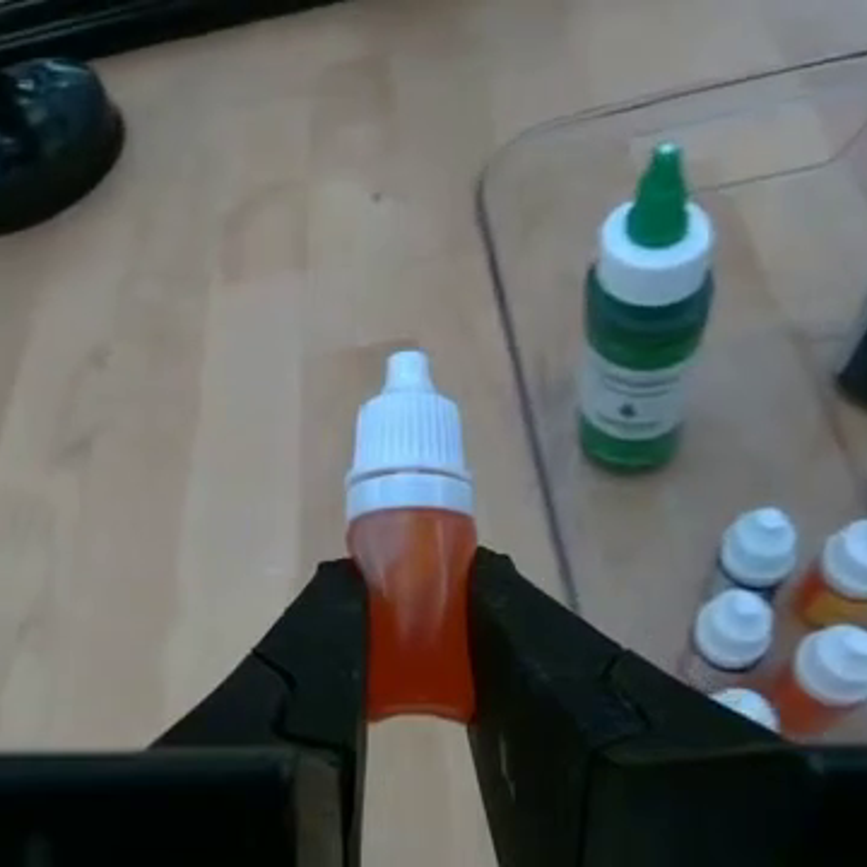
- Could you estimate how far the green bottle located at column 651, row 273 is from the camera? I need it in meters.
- Approx. 0.203 meters
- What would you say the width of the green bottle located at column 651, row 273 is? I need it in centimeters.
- Approx. 3.2 centimeters
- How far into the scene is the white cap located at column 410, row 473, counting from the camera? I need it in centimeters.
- Approx. 11.0 centimeters
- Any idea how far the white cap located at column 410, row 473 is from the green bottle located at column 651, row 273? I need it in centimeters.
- Approx. 12.7 centimeters
